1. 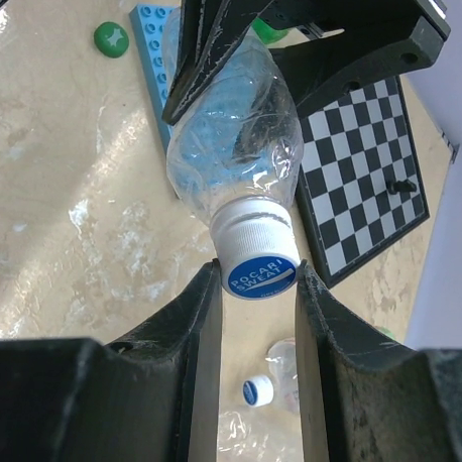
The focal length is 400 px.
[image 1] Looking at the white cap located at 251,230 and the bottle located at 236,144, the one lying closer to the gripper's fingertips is the white cap.
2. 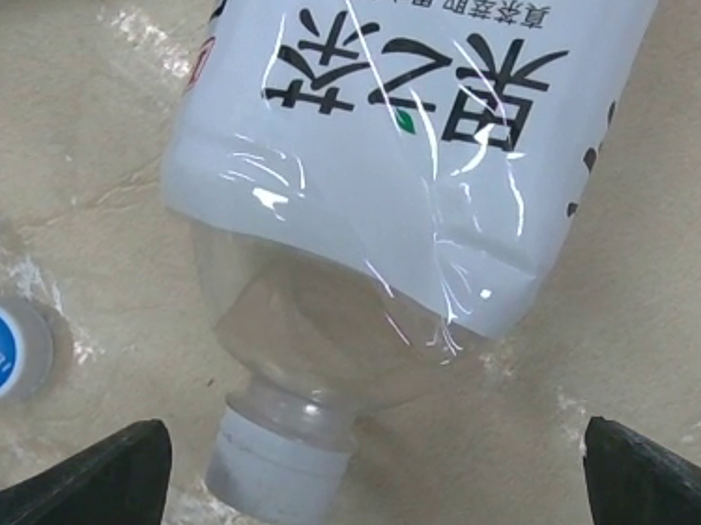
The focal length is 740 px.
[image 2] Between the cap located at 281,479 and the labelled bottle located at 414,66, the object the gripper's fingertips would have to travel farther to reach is the labelled bottle.
